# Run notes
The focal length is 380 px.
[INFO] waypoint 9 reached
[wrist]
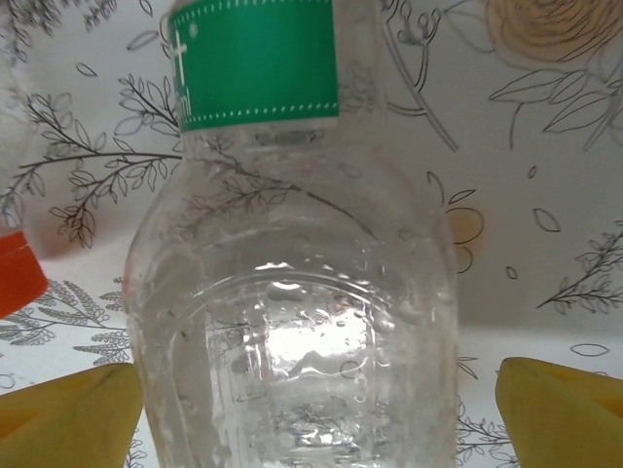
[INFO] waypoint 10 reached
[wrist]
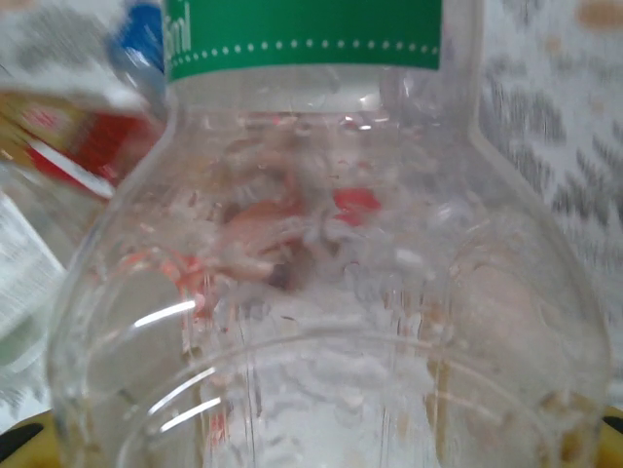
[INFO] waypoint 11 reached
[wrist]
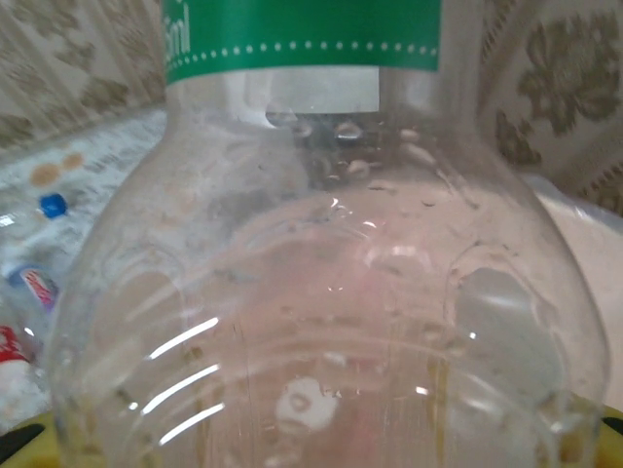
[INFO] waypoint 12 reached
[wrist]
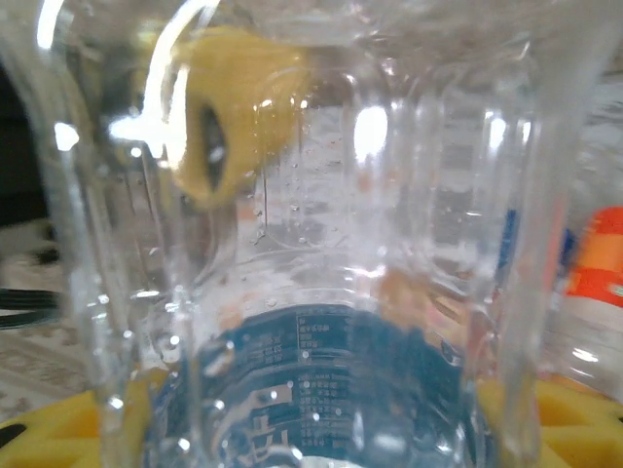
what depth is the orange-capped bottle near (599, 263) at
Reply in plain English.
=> Maybe 26.5cm.
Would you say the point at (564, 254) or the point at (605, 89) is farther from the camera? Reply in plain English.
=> The point at (605, 89), by depth.
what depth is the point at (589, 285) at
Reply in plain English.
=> Maybe 26.3cm.
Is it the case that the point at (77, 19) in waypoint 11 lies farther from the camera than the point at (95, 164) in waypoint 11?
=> no
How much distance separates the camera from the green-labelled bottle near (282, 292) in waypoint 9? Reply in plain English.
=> Maybe 10.1cm.
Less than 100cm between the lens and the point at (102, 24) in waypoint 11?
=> yes
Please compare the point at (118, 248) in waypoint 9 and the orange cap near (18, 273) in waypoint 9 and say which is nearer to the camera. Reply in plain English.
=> The orange cap near (18, 273) in waypoint 9 is in front.
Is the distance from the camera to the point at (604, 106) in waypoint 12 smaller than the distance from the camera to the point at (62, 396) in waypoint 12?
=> yes
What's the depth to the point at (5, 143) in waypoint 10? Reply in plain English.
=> Close to 27.1cm.
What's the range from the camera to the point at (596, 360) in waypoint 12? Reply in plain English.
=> Somewhere near 25.3cm.
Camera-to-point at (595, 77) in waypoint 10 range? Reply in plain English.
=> Approximately 29.7cm.
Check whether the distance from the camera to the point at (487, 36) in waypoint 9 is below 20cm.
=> yes
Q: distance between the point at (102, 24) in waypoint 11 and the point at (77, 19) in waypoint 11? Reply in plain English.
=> Close to 2.8cm.
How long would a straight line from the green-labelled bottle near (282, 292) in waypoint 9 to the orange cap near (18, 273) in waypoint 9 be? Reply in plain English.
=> Looks like 6.3cm.
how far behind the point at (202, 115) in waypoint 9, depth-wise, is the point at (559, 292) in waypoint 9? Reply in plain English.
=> My estimate is 5.2cm.
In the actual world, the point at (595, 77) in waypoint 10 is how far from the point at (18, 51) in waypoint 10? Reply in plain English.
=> 53.4cm
